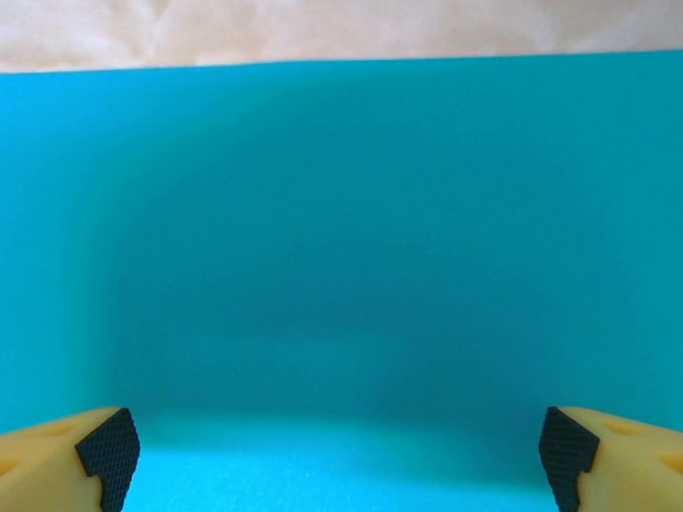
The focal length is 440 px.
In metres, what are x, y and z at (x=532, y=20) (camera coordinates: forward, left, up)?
(0.094, -0.041, 0.051)

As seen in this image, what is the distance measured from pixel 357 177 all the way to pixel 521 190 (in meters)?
0.036

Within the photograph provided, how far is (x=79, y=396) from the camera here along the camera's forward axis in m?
0.108

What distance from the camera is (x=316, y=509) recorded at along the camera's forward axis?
0.105 m

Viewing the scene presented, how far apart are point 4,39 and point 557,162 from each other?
0.132 metres

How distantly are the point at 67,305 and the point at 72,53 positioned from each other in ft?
0.199

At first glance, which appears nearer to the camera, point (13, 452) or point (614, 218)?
point (13, 452)

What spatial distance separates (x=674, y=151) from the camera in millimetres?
94

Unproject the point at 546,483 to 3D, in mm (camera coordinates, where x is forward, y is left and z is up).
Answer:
(100, -48, -53)

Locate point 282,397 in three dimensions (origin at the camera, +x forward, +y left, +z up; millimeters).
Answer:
(104, 14, -34)

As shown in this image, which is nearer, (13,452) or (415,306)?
(13,452)

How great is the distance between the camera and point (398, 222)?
0.325 feet

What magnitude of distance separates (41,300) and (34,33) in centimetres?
6.4

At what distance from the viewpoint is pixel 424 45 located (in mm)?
96

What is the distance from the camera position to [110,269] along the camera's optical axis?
0.105 metres

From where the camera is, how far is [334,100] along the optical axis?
0.324ft

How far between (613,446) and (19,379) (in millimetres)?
132

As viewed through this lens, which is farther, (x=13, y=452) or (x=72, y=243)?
(x=72, y=243)

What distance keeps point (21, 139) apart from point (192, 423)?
3.20 inches

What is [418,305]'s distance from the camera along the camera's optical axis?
3.93 inches

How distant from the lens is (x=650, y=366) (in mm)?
97
